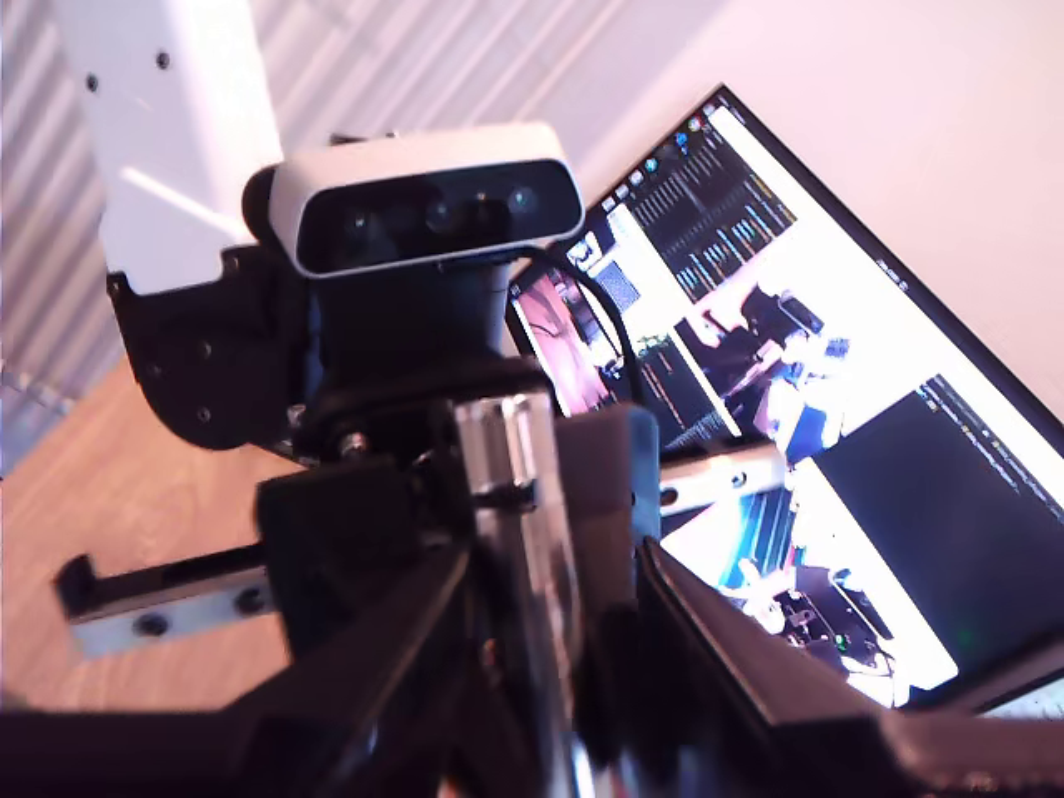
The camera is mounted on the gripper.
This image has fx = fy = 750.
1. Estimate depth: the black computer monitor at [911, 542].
57.9 centimeters.
